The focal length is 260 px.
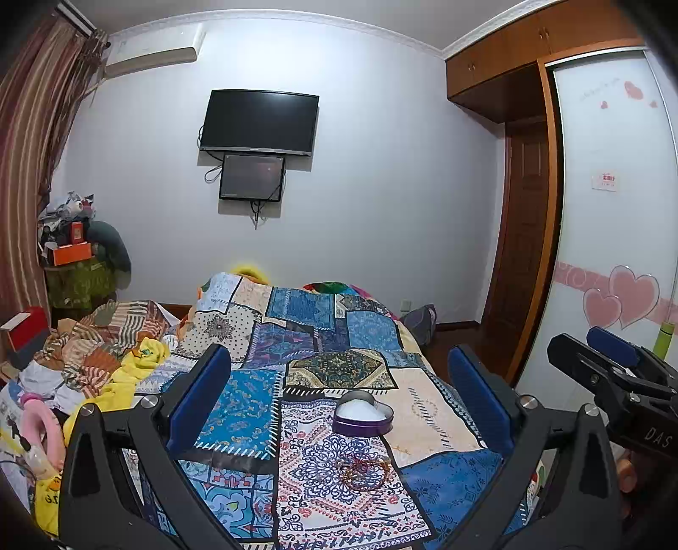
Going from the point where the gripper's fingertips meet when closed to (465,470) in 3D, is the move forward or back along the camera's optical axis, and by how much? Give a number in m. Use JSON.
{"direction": "forward", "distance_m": 0.117}

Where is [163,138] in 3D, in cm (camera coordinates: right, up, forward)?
(-118.3, 90.0, 127.8)

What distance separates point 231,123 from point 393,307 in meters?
1.770

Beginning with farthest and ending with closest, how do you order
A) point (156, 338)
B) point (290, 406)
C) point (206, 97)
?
point (206, 97)
point (156, 338)
point (290, 406)

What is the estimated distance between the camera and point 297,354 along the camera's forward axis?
2.035ft

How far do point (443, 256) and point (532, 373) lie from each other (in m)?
1.210

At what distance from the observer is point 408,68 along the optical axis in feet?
5.127

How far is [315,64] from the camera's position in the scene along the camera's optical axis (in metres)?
1.409

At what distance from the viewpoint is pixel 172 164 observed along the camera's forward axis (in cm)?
134.5

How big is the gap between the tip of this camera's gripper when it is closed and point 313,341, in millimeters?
624

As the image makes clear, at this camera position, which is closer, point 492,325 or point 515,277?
point 515,277

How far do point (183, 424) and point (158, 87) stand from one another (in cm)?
214.2

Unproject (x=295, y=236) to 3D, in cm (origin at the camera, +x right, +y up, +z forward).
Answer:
(-28.7, 23.5, 168.5)

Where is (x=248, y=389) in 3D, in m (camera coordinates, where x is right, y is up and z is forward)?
(-0.181, -0.232, 0.459)

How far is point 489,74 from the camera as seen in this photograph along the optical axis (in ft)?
3.855

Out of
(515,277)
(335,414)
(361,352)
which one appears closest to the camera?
(335,414)

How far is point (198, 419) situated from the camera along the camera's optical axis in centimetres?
7.7

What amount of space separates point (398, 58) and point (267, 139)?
4.212 ft

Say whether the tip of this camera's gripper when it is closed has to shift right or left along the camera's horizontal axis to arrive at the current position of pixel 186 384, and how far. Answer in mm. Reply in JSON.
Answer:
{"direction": "left", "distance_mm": 56}

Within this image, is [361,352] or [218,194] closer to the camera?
[361,352]

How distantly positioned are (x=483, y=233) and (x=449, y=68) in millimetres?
1539

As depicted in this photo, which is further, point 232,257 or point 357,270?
point 357,270

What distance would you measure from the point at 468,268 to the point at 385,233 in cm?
89.5

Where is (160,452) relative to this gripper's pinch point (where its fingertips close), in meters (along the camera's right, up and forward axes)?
(-0.048, -0.014, -0.086)

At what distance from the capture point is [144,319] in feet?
2.960

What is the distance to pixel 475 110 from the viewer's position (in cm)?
175.5

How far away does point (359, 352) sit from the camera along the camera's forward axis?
63.2 cm
